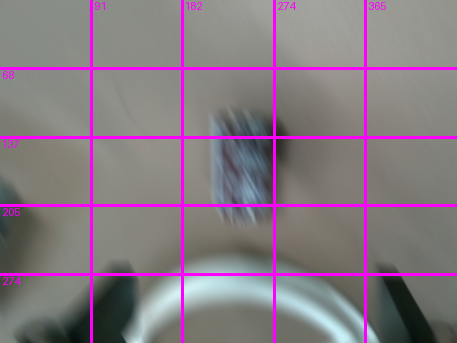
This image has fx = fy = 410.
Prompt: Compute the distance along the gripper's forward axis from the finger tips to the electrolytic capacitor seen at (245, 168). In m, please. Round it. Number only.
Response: 0.03

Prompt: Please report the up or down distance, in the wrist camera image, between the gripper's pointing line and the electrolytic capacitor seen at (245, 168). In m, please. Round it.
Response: 0.04 up

